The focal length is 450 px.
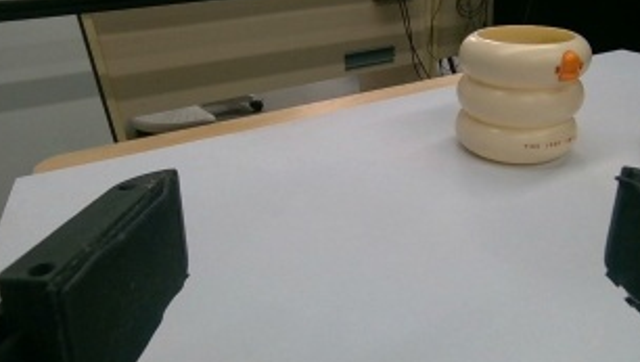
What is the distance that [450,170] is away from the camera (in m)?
0.37

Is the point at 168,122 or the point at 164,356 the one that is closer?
the point at 164,356

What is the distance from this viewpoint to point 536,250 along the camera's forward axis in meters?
0.27

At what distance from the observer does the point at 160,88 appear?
1442 millimetres

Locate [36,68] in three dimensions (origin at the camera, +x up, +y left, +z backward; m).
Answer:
(0.309, 0.772, -1.254)

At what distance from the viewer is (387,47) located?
1681 mm

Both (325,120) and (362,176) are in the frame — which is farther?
(325,120)

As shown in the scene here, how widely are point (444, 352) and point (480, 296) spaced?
45 millimetres

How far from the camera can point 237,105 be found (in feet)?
7.56

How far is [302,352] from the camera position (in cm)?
22.0

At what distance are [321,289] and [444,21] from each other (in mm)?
1681

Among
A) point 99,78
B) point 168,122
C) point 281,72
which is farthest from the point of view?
point 168,122

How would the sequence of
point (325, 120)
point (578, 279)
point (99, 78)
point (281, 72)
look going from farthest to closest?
point (281, 72), point (99, 78), point (325, 120), point (578, 279)

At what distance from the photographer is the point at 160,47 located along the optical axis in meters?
1.38

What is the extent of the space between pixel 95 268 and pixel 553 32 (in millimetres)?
405

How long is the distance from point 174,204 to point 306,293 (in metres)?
0.18

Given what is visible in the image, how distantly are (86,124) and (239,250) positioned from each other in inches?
49.54

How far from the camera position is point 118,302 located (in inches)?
2.78

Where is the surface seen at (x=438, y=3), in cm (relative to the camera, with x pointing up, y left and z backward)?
(67.7, -45.0, -166.5)

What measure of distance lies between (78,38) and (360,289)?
1.30m

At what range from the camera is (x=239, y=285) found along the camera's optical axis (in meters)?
0.27

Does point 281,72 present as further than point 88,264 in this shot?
Yes

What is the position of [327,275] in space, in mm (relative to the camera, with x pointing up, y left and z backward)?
(-55, -5, -268)
